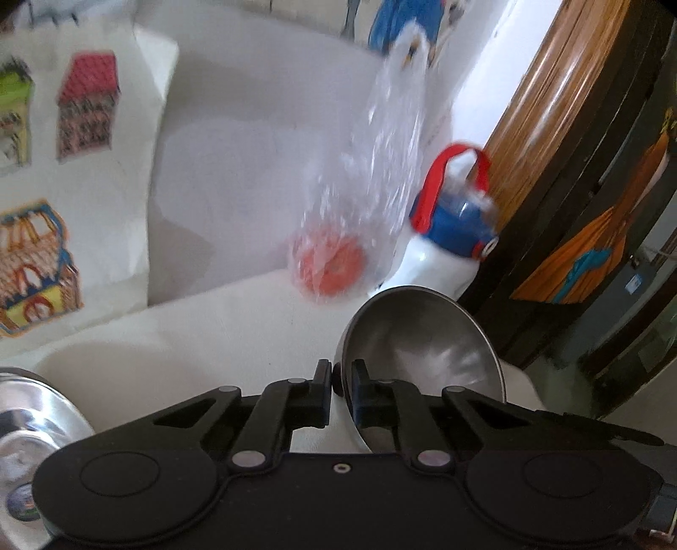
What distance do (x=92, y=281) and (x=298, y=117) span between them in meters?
0.198

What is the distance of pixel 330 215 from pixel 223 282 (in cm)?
12.7

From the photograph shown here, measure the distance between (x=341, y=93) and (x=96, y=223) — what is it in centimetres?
20.9

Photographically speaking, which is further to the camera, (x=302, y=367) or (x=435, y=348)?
(x=302, y=367)

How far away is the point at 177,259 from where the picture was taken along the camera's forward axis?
23.3 cm

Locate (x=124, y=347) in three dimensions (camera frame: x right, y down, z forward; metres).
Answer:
(-0.168, 0.044, 0.200)

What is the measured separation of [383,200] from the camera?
0.223 m

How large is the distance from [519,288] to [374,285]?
503 millimetres

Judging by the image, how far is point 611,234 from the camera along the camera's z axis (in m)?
0.625

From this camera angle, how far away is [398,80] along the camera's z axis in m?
0.199

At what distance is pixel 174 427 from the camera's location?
6.6cm

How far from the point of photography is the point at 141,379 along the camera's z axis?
0.191 m

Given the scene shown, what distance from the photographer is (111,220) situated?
165mm

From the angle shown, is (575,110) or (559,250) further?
(559,250)

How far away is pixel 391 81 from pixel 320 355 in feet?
0.765

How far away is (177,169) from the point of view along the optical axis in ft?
0.596

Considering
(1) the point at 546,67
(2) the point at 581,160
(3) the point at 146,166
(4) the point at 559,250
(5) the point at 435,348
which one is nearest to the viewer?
(3) the point at 146,166

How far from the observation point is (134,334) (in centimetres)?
21.1

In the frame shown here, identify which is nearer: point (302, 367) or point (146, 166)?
point (146, 166)

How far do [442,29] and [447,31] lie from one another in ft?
0.036

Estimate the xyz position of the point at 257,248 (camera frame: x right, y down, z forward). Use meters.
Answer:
(-0.079, -0.040, 0.291)

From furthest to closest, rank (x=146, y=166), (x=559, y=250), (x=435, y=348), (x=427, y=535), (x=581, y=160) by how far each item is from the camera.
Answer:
(x=559, y=250)
(x=581, y=160)
(x=435, y=348)
(x=146, y=166)
(x=427, y=535)

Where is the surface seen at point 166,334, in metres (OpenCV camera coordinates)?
(-0.141, 0.035, 0.226)
